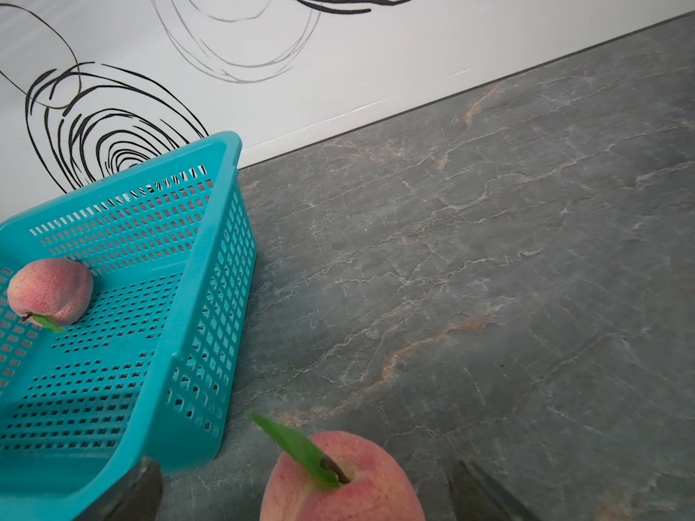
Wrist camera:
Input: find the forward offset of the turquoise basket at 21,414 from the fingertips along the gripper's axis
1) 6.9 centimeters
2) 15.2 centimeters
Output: 2
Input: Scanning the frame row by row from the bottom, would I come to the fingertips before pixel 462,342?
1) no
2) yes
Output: 2
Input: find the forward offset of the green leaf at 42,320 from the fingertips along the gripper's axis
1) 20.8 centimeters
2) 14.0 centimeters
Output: 1
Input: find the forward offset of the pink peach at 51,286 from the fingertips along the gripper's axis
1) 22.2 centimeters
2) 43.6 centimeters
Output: 1
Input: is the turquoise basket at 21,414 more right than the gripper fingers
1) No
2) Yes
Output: 1
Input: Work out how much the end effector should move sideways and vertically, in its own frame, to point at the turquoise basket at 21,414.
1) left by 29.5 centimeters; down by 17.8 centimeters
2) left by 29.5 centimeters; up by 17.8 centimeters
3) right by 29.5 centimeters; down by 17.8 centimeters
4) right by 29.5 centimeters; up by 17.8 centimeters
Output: 1
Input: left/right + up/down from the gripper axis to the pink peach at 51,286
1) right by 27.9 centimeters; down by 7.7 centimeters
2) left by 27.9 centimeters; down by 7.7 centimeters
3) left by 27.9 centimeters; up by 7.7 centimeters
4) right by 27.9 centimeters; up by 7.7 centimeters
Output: 2
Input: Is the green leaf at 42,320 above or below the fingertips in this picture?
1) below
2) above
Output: 2
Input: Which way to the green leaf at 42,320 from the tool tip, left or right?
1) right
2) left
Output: 2
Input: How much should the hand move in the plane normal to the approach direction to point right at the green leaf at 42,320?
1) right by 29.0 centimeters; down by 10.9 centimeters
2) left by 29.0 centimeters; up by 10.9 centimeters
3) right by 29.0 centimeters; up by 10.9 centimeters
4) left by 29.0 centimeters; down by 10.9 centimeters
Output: 4
